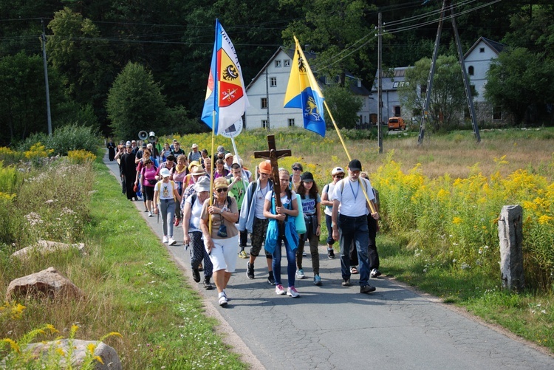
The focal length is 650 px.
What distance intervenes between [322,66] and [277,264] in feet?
182

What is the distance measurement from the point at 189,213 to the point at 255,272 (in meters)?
2.16

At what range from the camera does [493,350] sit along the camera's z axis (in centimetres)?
695

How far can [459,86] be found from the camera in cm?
5894

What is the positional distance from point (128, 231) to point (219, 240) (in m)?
6.31

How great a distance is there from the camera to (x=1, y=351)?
18.3 ft

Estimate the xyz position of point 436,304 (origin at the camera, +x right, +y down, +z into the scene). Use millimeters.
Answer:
(2219, 1660, 8953)

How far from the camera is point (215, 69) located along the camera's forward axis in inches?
445

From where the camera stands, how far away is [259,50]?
258ft

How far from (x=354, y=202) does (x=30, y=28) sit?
7762 cm

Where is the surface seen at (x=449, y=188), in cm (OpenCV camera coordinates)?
(370, 8, 1383)

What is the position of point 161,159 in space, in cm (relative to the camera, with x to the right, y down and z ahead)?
(-385, -86, 2150)

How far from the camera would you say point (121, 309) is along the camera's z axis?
803cm

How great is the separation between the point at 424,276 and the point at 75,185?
445 inches

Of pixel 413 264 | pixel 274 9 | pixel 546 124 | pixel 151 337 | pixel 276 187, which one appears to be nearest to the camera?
pixel 151 337

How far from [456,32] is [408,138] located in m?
14.5

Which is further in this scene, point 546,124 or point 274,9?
point 274,9

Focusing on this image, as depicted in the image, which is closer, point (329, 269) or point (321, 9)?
point (329, 269)

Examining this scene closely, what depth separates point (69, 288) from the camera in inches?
314

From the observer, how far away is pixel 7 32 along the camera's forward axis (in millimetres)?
76938

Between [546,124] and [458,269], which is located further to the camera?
[546,124]

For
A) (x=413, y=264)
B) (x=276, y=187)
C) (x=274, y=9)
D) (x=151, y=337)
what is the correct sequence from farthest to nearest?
(x=274, y=9) → (x=413, y=264) → (x=276, y=187) → (x=151, y=337)

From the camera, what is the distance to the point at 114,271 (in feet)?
33.1
